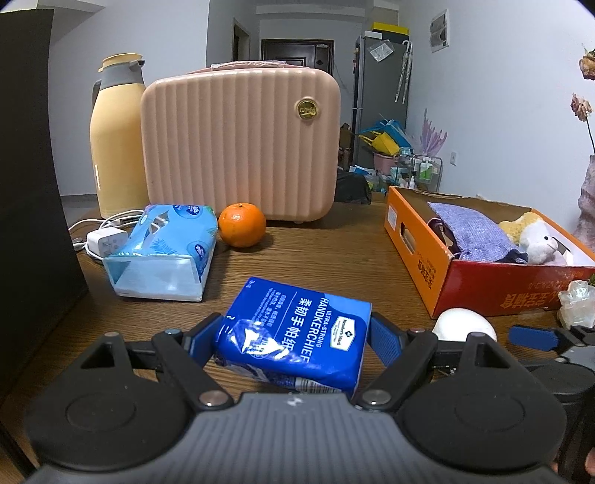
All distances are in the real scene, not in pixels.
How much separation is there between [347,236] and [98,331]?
1.141ft

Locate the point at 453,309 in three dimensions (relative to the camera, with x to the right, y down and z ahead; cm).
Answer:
(14.3, 5.5, 21.9)

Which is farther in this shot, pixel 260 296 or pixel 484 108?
pixel 484 108

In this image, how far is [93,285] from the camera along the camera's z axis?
27.4cm

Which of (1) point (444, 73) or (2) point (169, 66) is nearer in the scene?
(1) point (444, 73)

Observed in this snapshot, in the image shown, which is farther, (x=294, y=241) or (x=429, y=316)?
(x=294, y=241)

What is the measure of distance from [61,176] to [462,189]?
14.068ft

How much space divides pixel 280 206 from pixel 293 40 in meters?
4.616

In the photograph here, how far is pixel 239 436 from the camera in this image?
0.047 m

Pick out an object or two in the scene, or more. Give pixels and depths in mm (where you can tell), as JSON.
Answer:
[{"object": "light-blue tissue pack", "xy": [164, 250], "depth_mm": 243}, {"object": "plush toy", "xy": [536, 238]}, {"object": "blue handkerchief pack", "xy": [298, 337], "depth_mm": 123}, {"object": "wooden table", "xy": [327, 261], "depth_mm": 347}, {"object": "red box", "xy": [480, 287], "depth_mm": 226}, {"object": "purple cloth", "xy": [470, 229], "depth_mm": 254}]

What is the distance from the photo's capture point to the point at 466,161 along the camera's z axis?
4.773 ft

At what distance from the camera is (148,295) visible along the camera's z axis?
10.14 inches

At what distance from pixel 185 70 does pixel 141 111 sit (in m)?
2.394

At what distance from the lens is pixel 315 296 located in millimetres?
145

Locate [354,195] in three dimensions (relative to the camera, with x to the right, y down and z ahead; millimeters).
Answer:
(252, -230, 1175)

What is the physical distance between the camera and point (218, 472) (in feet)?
0.118

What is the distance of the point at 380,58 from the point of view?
2.287 meters

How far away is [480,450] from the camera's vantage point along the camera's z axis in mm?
34
